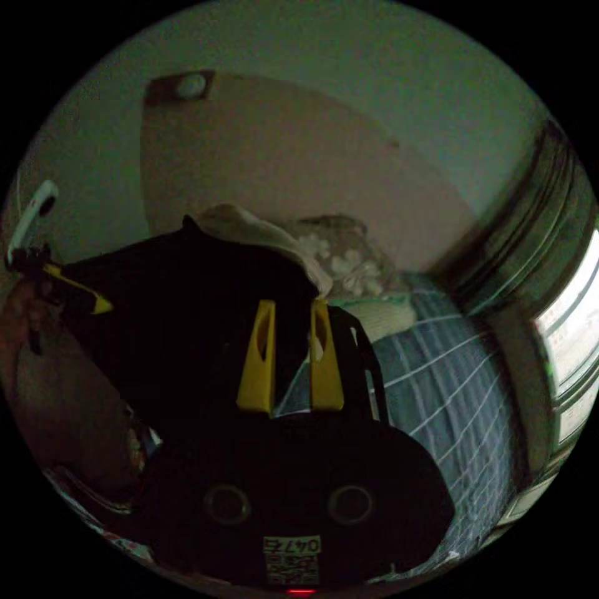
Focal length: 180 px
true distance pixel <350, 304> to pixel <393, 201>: 58 cm
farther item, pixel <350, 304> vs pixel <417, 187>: pixel <417, 187>
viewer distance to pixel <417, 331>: 81 cm
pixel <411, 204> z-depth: 71 cm
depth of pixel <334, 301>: 50 cm
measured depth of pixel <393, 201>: 68 cm
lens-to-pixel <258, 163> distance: 46 cm
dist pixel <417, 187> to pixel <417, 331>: 73 cm
